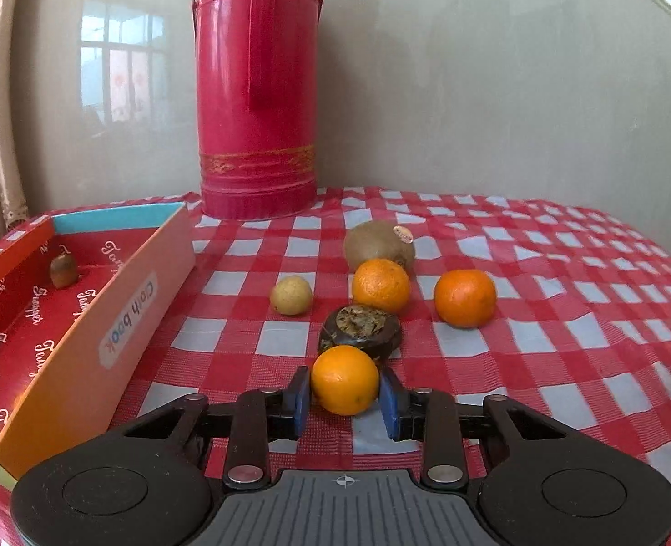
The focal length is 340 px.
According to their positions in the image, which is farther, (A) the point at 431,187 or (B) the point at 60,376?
(A) the point at 431,187

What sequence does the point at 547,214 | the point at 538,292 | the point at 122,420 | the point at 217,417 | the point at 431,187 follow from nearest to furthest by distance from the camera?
1. the point at 217,417
2. the point at 122,420
3. the point at 538,292
4. the point at 547,214
5. the point at 431,187

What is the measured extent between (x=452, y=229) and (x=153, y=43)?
0.515 metres

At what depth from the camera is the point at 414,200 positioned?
0.447 metres

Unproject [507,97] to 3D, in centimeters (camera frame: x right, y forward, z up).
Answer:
(26.1, 42.7, 27.7)

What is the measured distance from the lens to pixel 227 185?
35.2 centimetres

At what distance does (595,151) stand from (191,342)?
2.189 feet

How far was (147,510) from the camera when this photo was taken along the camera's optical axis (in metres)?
0.042

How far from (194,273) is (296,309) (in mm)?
109

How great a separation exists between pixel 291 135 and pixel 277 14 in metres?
0.137

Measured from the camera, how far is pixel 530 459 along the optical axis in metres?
0.057

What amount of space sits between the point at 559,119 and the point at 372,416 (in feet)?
1.834

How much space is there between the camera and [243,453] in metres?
0.066

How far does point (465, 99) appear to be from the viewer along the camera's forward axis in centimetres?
43.5

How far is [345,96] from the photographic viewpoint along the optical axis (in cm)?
44.0

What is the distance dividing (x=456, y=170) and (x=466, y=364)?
38.9cm

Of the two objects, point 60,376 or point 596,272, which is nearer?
point 60,376

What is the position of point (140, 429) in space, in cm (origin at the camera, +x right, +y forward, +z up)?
(-5.3, 7.3, -4.1)

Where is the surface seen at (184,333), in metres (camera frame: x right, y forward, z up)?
(-0.098, 0.201, -0.037)

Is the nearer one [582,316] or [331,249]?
[582,316]

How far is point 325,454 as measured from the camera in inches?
5.23

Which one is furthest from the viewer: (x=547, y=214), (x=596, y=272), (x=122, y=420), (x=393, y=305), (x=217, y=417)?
(x=547, y=214)

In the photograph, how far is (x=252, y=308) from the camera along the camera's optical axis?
227 millimetres
